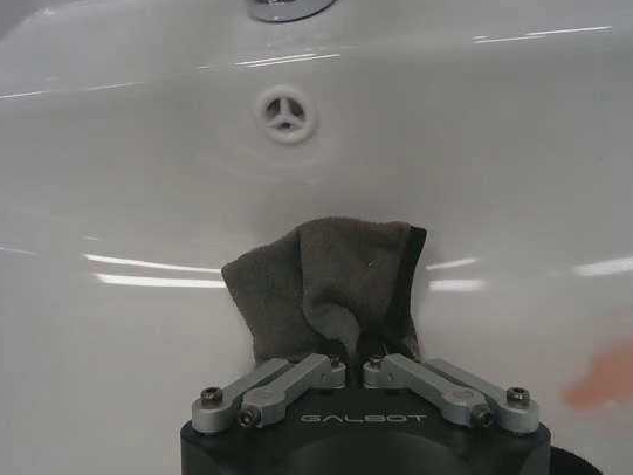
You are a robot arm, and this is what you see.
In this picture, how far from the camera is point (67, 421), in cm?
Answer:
about 25.2 cm
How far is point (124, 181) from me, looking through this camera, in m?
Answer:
about 0.252 m
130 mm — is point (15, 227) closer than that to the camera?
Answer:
no
